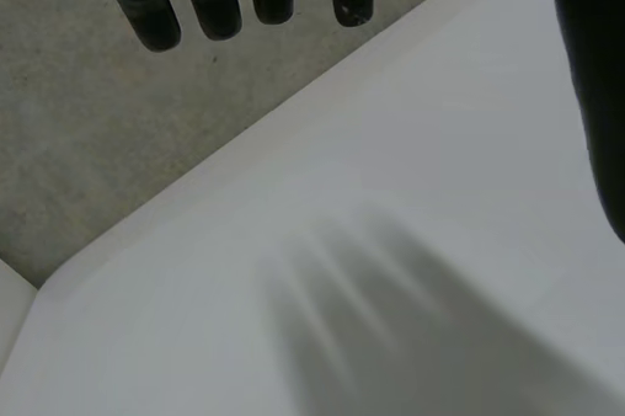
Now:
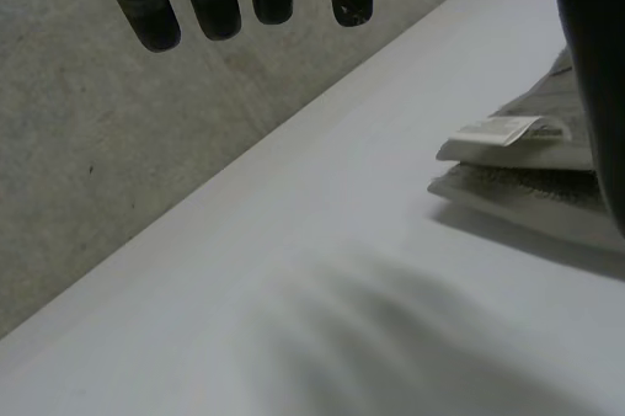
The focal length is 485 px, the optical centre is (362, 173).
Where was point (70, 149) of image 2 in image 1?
[197, 39]
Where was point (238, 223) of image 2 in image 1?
[359, 107]
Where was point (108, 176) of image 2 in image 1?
[229, 67]
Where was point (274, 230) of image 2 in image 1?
[402, 109]
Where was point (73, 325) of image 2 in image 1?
[207, 193]
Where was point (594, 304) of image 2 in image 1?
out of view
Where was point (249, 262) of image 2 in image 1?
[379, 135]
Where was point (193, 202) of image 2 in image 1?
[306, 96]
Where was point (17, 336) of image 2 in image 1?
[154, 205]
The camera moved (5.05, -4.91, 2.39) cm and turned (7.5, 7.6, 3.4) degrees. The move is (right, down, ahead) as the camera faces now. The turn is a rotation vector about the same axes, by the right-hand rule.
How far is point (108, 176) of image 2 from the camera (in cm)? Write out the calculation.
Same point in image 1: (229, 67)
Lens distortion: small
Corrected for the turn = (229, 67) rotated by (-7.5, -7.6, -3.4) degrees = (156, 139)
Disparity in x = 156 - 108 = 48 px
Pixels from centre = 156 - 362 = -206 px
Depth = (focal length × move right - pixels from centre × move ahead) / disparity = (485 × 5.05 - (-206) × 2.39) / 48 = (2449.25 - (-492.34)) / 48 = 2941.59 / 48 = 61.3 cm
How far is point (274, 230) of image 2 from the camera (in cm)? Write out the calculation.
Same point in image 1: (402, 109)
Lens distortion: small
Corrected for the turn = (402, 109) rotated by (-7.5, -7.6, -3.4) degrees = (335, 173)
Disparity in x = 335 - 274 = 61 px
Pixels from centre = 335 - 362 = -27 px
Depth = (focal length × move right - pixels from centre × move ahead) / disparity = (485 × 5.05 - (-27) × 2.39) / 61 = (2449.25 - (-64.53)) / 61 = 2513.78 / 61 = 41.2 cm
